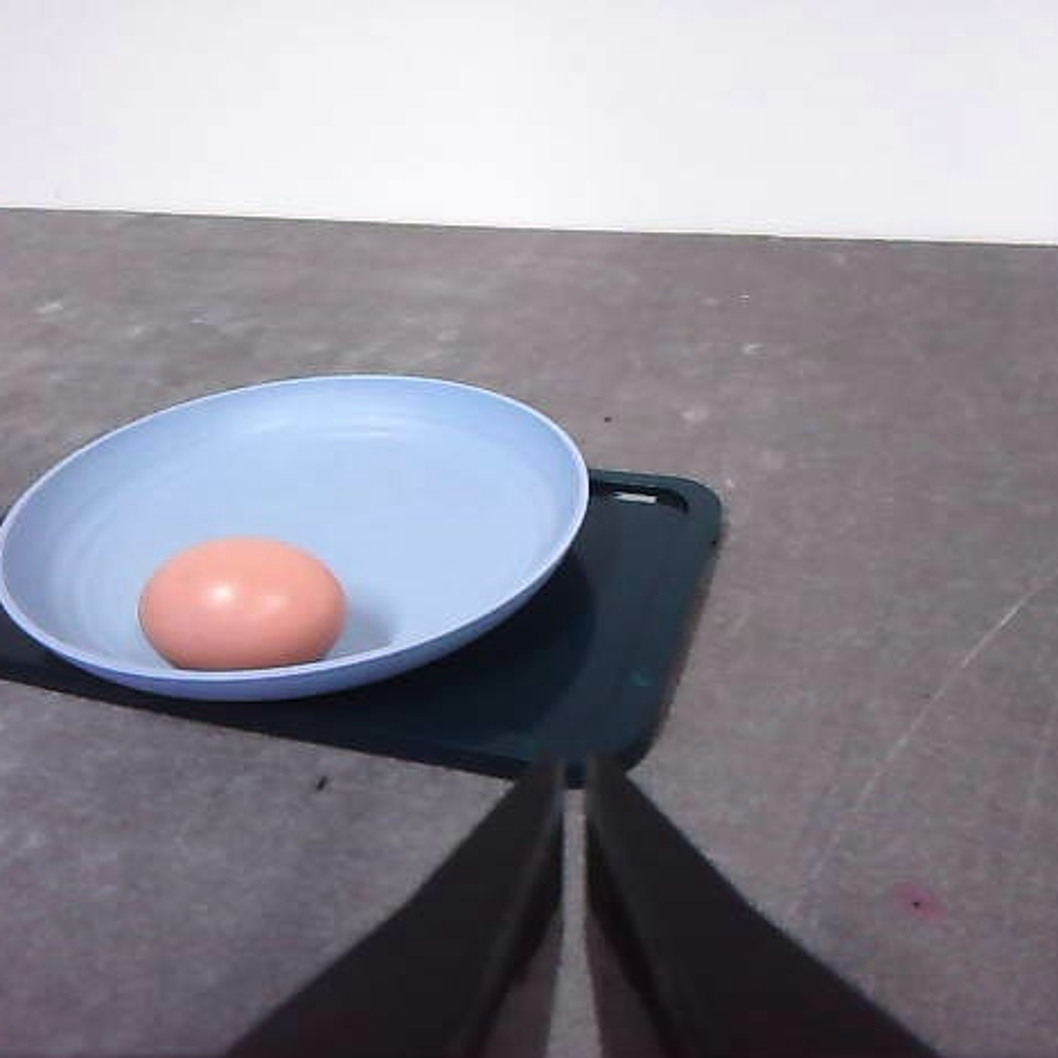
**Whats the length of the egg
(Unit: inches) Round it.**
2 inches

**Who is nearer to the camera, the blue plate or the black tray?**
the black tray

